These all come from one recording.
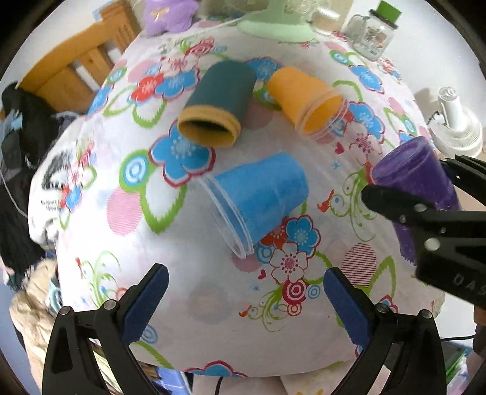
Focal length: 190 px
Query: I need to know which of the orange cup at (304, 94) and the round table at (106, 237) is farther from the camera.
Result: the round table
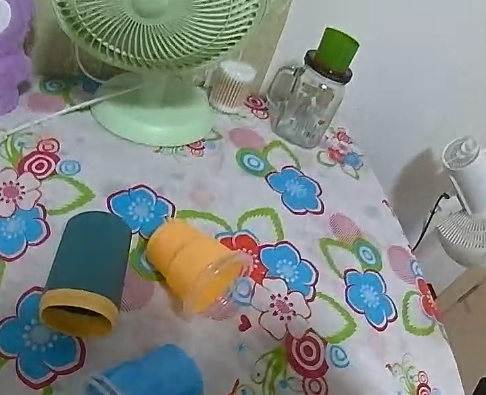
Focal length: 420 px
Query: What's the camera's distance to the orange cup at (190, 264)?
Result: 0.350 m
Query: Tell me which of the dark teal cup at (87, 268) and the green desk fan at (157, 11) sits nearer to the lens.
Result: the dark teal cup
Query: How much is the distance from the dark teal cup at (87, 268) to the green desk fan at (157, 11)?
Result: 0.250 m
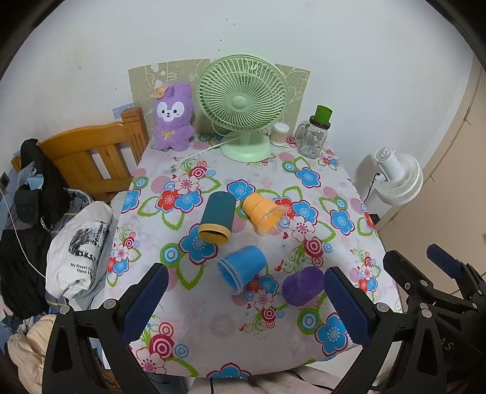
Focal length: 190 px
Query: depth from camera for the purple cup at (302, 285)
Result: 0.280 m
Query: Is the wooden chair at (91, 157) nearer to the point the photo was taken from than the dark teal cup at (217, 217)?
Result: no
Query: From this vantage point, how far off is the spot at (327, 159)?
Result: 0.628 m
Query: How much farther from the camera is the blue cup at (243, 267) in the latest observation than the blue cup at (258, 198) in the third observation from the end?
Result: 0.174 m
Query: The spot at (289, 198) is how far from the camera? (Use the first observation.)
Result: 0.146 m
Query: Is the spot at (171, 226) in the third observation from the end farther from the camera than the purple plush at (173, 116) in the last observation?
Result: no
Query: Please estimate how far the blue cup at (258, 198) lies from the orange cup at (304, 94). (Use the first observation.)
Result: 0.121 m
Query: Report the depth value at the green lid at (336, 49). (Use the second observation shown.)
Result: 0.552 m
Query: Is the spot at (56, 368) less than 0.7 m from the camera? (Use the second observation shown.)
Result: yes
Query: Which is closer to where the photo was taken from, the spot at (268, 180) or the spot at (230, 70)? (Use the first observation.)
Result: the spot at (268, 180)
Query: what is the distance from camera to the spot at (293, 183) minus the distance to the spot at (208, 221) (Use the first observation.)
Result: -0.046 m
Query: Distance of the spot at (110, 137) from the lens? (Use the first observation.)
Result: 0.206 m
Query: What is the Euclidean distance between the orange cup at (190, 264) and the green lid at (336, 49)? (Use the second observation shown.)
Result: 0.383 m
